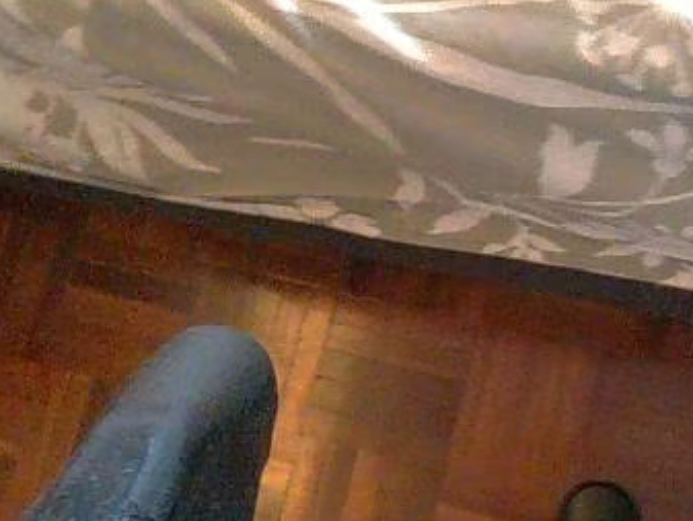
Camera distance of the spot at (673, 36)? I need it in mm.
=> About 287 millimetres.
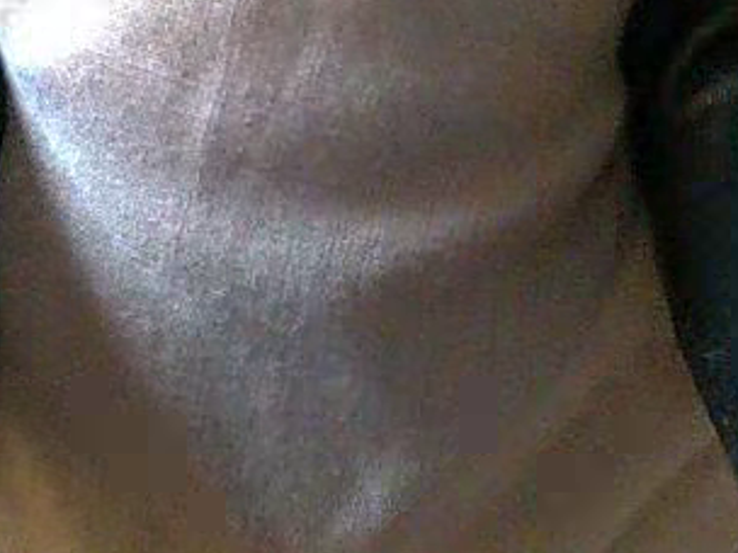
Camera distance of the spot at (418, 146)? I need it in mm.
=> About 73 millimetres.
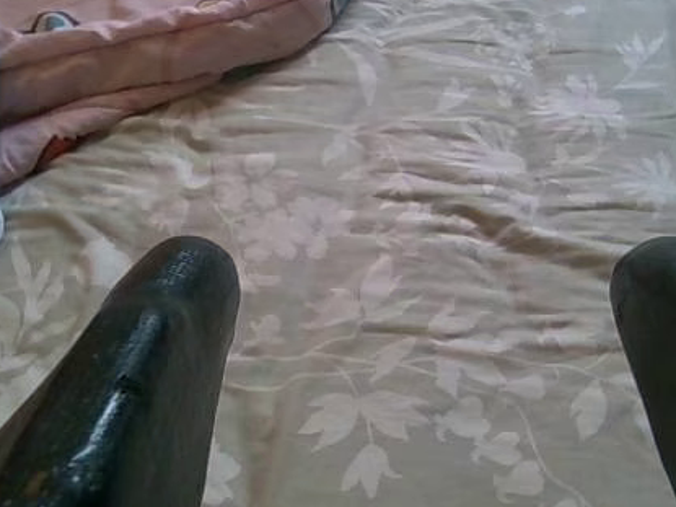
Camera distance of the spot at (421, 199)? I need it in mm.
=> About 516 millimetres.
